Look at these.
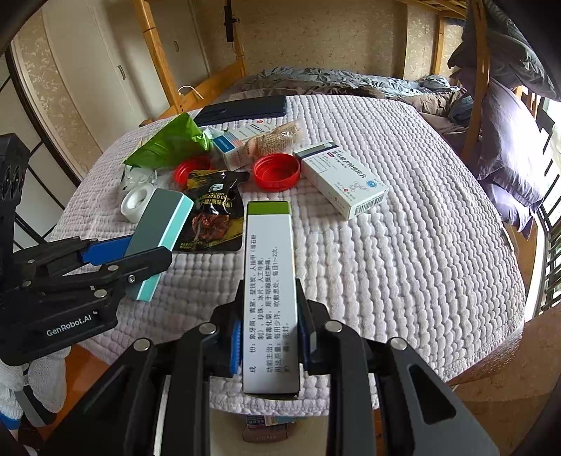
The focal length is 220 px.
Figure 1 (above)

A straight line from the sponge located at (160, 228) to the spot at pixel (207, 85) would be 66 inches long.
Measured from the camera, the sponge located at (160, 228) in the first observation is 6 inches away.
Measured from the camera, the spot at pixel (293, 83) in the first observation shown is 47 inches away.
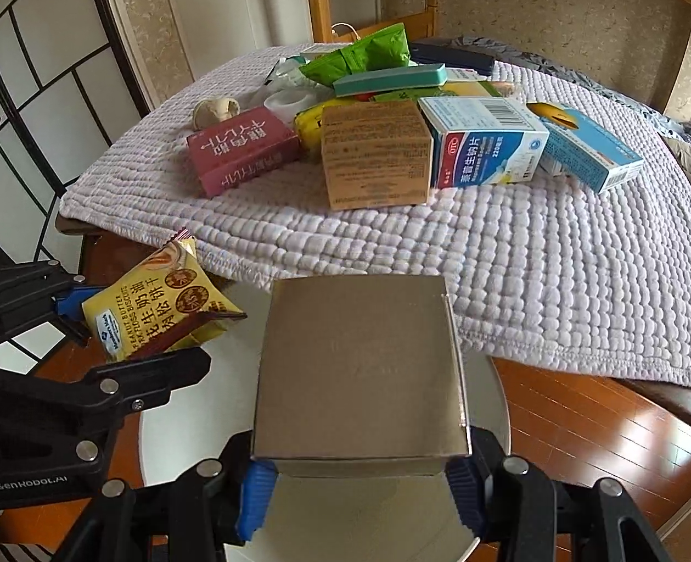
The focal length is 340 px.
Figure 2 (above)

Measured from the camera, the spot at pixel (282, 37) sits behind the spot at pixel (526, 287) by 52 inches.
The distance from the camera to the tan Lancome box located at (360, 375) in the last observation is 3 inches.
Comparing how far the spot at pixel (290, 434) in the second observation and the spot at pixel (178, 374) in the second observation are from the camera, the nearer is the spot at pixel (290, 434) in the second observation.
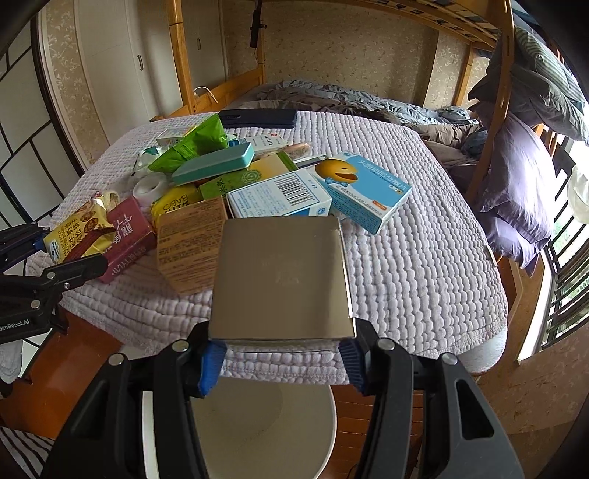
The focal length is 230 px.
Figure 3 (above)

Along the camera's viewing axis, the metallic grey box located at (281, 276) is 3 inches out.
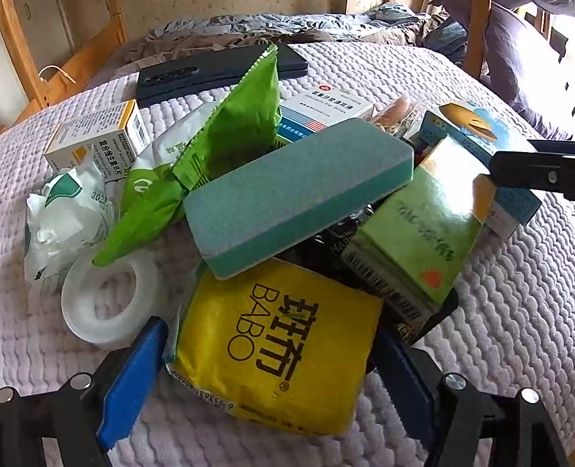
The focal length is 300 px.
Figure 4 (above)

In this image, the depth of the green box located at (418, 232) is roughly 4 inches.
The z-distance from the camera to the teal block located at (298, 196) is 4 inches.
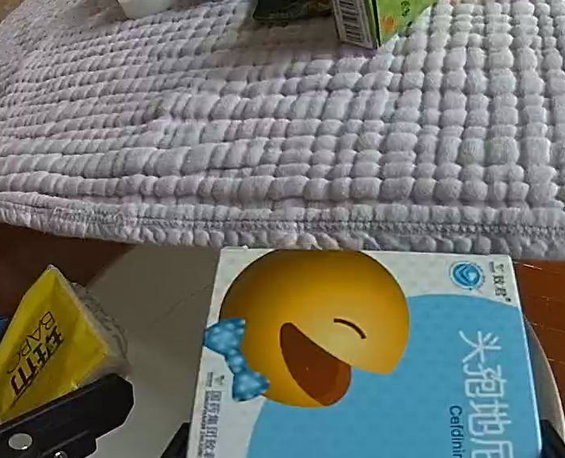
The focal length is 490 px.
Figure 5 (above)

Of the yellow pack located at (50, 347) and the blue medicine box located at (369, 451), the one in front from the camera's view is the blue medicine box.
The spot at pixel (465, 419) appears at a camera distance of 4 inches.
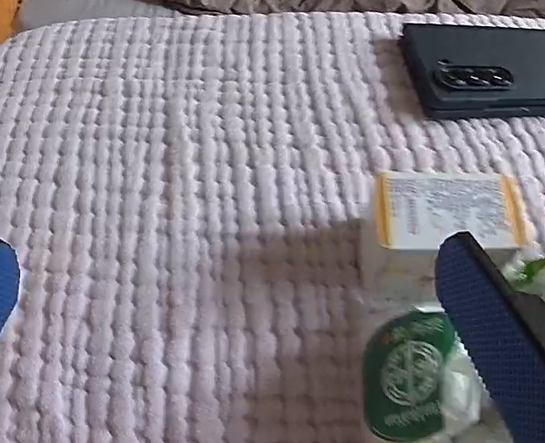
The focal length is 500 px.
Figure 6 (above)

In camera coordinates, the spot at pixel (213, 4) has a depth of 35 inches.
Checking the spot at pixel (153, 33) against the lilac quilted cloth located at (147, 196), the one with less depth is the lilac quilted cloth located at (147, 196).
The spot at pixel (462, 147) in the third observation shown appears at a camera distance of 37 inches.
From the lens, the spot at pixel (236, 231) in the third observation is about 4 inches away.
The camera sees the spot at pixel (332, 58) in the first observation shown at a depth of 64 inches.
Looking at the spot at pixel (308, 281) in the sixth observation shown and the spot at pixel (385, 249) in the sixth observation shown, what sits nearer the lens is the spot at pixel (385, 249) in the sixth observation shown.
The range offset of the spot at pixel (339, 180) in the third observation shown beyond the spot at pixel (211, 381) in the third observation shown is 5 inches.
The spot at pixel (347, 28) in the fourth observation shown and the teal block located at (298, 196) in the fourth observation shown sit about 73 inches from each other.
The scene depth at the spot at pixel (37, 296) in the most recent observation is 8 inches.
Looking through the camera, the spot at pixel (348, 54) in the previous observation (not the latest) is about 8 inches away.
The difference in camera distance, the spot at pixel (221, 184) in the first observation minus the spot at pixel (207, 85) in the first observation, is -43 inches.
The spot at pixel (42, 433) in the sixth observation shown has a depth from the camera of 7 inches.
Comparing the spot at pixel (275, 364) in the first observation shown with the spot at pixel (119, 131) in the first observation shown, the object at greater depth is the spot at pixel (119, 131) in the first observation shown.
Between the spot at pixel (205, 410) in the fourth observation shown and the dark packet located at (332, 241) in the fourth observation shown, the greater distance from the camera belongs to the dark packet located at (332, 241) in the fourth observation shown.
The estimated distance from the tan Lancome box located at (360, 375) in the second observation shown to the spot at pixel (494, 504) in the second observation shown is 2 inches.
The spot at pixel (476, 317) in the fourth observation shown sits 5 inches from the camera.
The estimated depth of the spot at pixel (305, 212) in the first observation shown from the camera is 8 inches.
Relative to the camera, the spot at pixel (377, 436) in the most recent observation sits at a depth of 6 inches.
